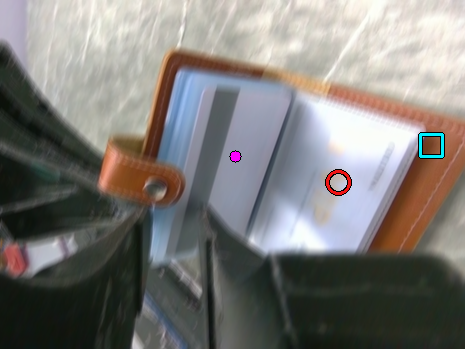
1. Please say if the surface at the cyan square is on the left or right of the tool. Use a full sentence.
The lateral correction needed for the surface at the cyan square is to the right.
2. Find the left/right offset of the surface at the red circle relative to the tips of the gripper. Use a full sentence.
Relative to the jaws, the side-to-side position of the surface at the red circle is 7.2 cm right.
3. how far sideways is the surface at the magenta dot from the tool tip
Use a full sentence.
Taken left-right from the claw, the surface at the magenta dot is located 2.9 cm right.
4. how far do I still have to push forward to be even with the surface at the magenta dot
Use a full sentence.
The approach depth from the fingertips to the surface at the magenta dot is about 2.2 cm.
